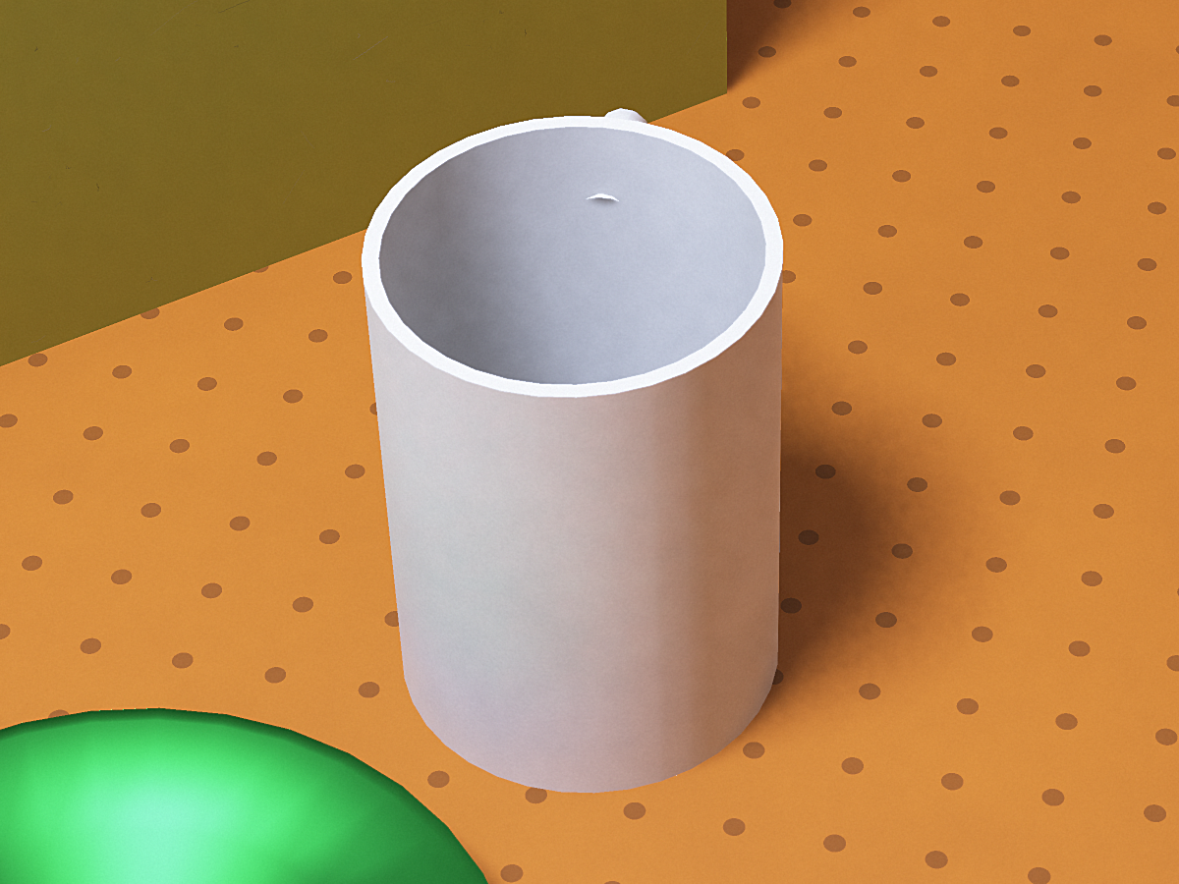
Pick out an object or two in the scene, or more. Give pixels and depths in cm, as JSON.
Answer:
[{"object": "mug", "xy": [590, 499], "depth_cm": 60.6}]

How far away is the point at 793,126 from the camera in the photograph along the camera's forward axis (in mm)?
802

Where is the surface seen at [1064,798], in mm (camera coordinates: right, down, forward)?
(90, 68, 658)

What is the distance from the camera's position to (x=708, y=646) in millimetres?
645

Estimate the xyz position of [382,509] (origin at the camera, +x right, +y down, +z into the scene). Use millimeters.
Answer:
(-43, 14, 718)

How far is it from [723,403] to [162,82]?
0.179 meters

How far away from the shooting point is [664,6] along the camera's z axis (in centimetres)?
78.3

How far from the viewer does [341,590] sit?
70.2cm

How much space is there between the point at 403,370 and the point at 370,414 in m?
0.134

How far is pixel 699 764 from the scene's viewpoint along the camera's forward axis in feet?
2.188

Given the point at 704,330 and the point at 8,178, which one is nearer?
the point at 704,330

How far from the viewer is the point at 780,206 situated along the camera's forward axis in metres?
0.782

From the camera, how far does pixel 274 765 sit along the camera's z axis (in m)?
0.647

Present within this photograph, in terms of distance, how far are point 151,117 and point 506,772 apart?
166 millimetres

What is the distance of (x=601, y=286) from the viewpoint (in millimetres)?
667

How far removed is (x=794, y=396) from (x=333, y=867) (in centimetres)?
16.2

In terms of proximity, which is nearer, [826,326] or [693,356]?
[693,356]
